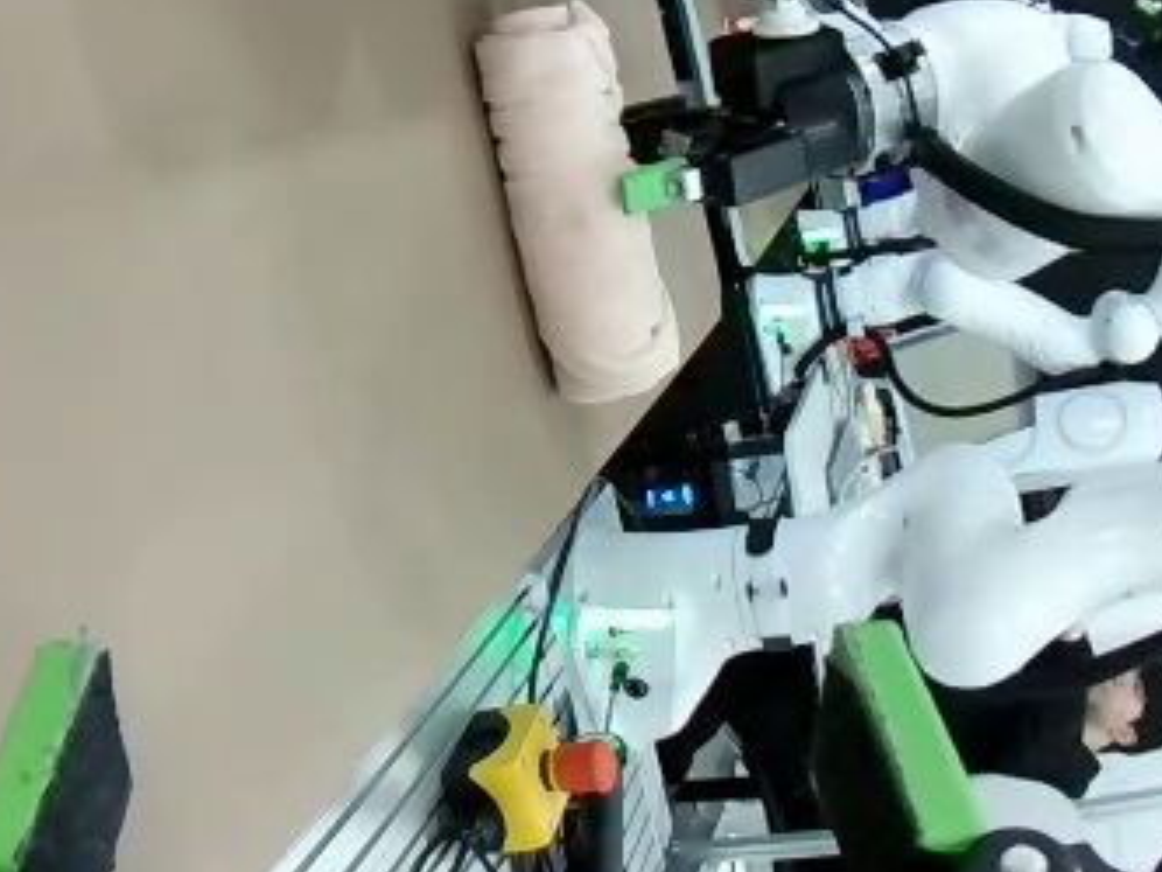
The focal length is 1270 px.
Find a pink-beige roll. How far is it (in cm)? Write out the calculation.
Position in the image: (579, 246)
Edge pixels: (531, 7), (621, 400)
Span in the image = sqrt((621 - 531)**2 + (400 - 7)**2) = 403 px
True span ~ 21.5 cm
Depth = focal length * true span / span in the image = 1270 * 21.5 / 403 = 67.8 cm
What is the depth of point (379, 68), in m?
0.570
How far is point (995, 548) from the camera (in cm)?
92.4
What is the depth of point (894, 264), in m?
2.222
